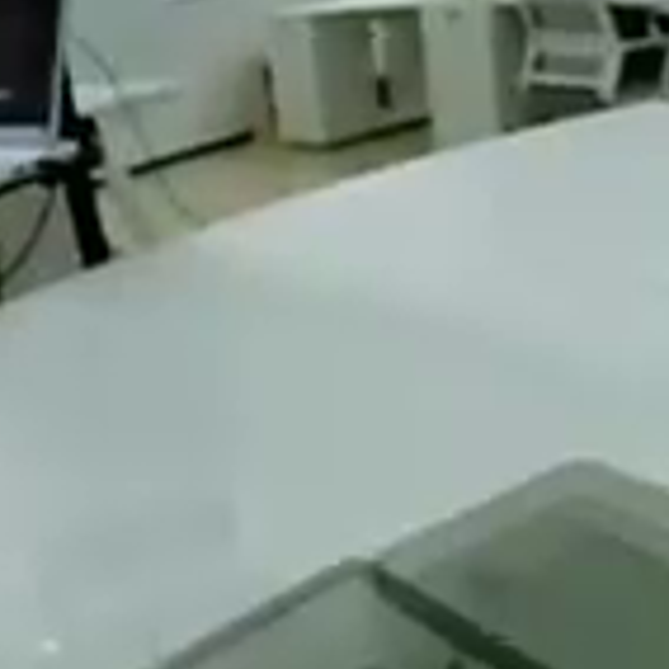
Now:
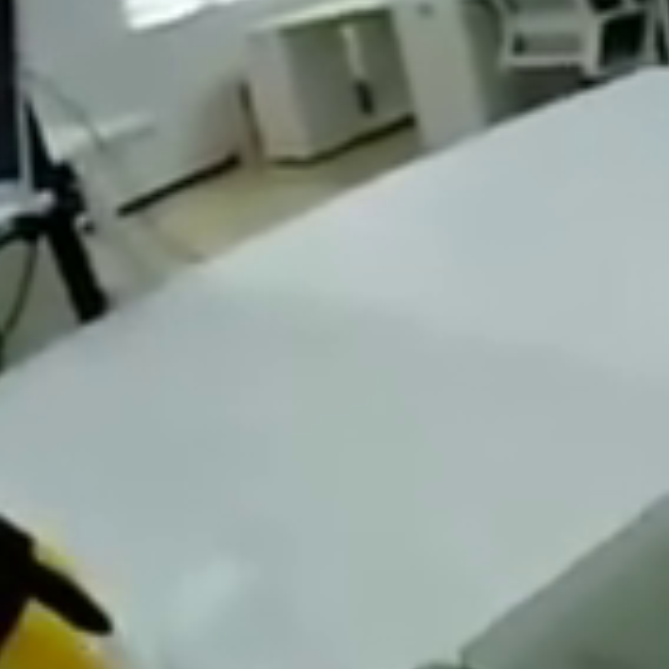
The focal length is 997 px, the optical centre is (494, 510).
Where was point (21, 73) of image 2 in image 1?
[62, 27]
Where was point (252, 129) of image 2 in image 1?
[269, 108]
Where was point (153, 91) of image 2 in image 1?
[178, 59]
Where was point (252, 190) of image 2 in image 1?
[262, 166]
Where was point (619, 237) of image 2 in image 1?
[587, 251]
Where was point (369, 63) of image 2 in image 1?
[392, 60]
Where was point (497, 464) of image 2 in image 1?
[439, 427]
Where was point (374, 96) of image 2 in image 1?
[392, 93]
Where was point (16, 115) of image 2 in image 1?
[53, 67]
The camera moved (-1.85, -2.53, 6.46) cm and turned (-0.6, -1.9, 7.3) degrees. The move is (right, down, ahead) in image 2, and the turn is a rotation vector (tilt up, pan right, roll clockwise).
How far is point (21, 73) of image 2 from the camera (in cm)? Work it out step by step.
Same point in image 1: (62, 27)
Lens distortion: too large to triangulate
Depth ~ 75.5 cm
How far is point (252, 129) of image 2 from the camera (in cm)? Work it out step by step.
Same point in image 1: (269, 108)
Lens distortion: too large to triangulate
Depth ~ 498.8 cm
